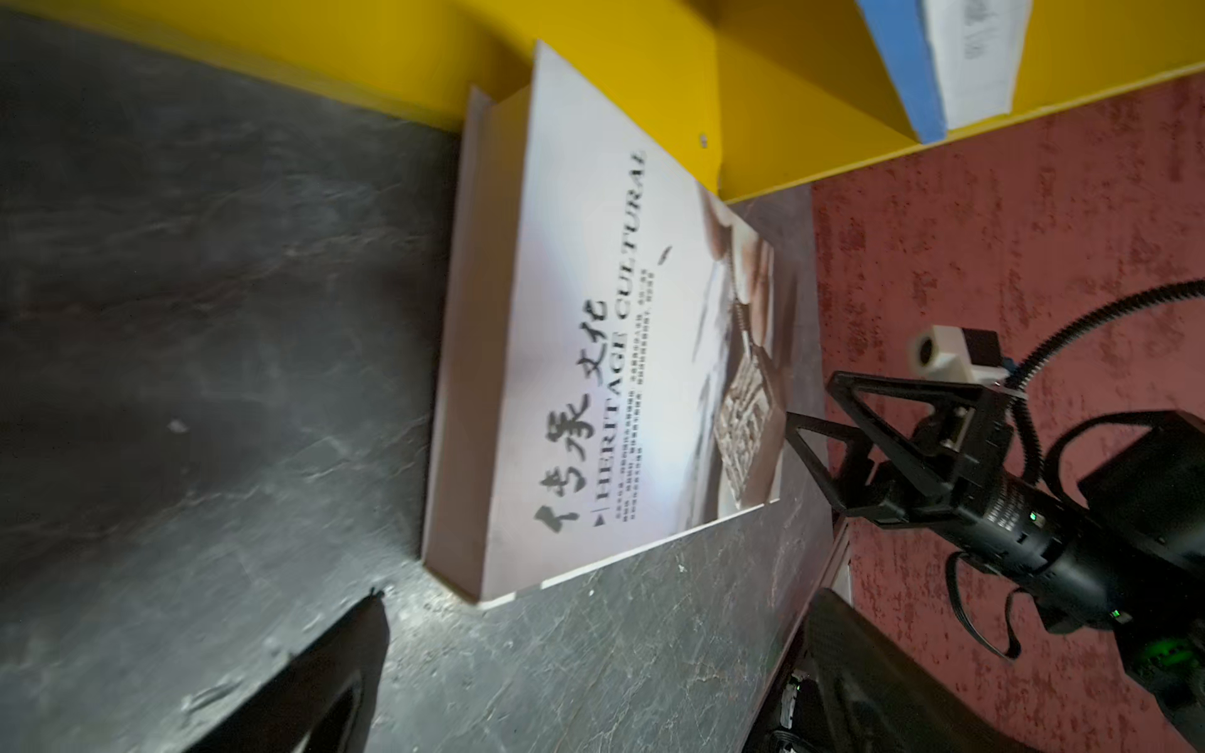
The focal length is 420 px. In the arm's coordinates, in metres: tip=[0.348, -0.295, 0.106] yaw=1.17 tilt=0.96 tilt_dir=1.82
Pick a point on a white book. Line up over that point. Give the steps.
White book: at (612, 419)
Going straight down, the gripper lands at: (410, 530)
Gap right in the image: about 0.062 m
Gap up in the image: about 0.037 m
Image right, in the arm's axes = (cos(yaw), sin(yaw)) = (cos(1.17), sin(1.17)) = (0.390, 0.921)
Image up, in the arm's axes = (-sin(yaw), cos(yaw)) = (-0.921, 0.390)
Move = gap right * image right + gap up * image up = 0.062 * (0.390, 0.921) + 0.037 * (-0.921, 0.390) = (-0.010, 0.072) m
Target = tip + move = (0.348, -0.295) + (-0.010, 0.072) = (0.338, -0.223) m
Distance to move = sqrt((-0.010)^2 + 0.072^2) = 0.073 m
Lined up before moving (within 0.02 m)? 0.073 >= 0.02, so no
